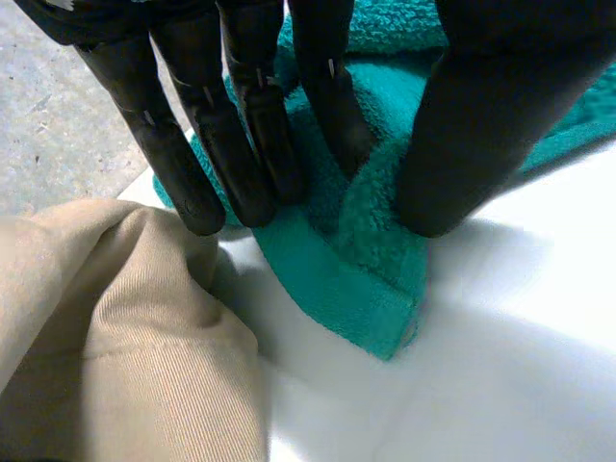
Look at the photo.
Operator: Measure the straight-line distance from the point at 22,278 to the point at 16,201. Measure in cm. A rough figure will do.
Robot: around 49 centimeters
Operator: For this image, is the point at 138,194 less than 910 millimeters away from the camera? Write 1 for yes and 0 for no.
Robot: 1
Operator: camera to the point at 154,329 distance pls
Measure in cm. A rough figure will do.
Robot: around 10 centimeters
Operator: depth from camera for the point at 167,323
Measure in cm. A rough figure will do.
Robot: around 11 centimeters
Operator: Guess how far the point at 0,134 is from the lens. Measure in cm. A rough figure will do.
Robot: around 46 centimeters
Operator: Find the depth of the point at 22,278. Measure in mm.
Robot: around 89 millimeters
